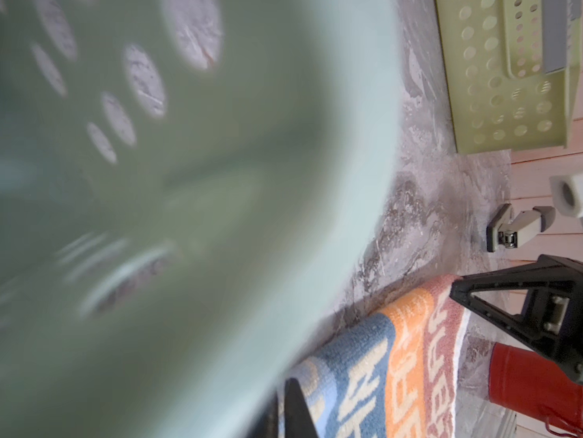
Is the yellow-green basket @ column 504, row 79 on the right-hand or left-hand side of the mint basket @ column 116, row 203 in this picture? right
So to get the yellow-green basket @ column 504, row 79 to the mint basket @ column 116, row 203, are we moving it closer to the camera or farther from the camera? closer
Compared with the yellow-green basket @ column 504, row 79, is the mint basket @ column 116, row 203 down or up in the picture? down
